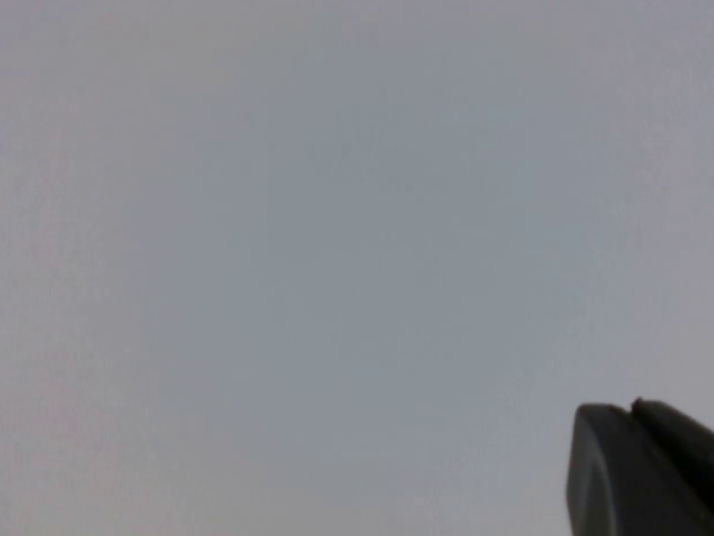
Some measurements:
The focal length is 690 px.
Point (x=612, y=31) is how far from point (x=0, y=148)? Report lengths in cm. Straight line: 33.6 cm.
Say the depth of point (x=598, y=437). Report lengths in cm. Looks like 10.0 cm.
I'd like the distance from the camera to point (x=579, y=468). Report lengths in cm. Looks like 11.2 cm.
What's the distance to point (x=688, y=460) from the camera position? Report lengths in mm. That's 93 mm.
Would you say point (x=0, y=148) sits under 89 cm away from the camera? yes
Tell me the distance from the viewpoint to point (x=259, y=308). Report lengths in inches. I'd say 15.3 in.
